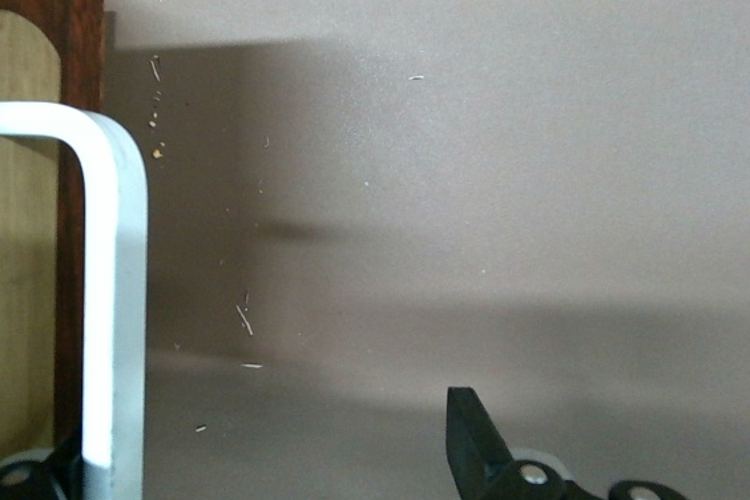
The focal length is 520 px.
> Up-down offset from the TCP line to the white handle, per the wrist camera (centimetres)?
7.8 cm up
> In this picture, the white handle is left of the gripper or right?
left
